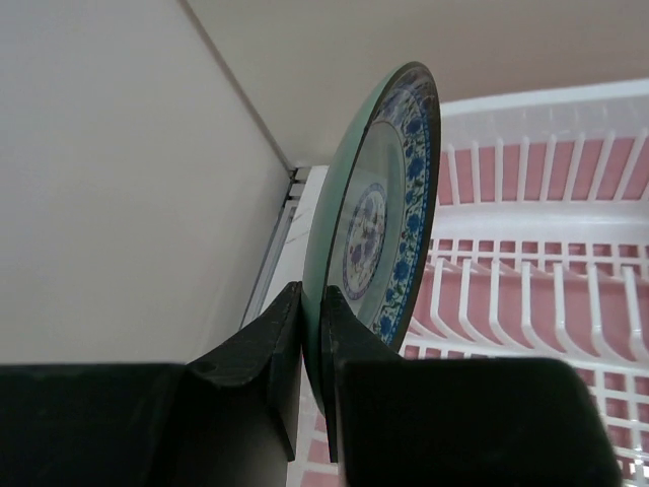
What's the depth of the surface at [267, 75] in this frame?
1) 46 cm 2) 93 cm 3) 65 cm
1)
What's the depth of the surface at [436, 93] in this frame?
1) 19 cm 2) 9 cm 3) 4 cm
1)
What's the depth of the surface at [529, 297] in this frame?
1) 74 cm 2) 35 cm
2)
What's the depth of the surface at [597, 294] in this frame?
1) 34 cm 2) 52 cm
1)
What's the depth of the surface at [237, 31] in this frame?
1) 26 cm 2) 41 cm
2)
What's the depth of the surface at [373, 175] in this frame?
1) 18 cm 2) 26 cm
1)
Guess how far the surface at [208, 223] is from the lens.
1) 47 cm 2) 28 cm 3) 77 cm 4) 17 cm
1)
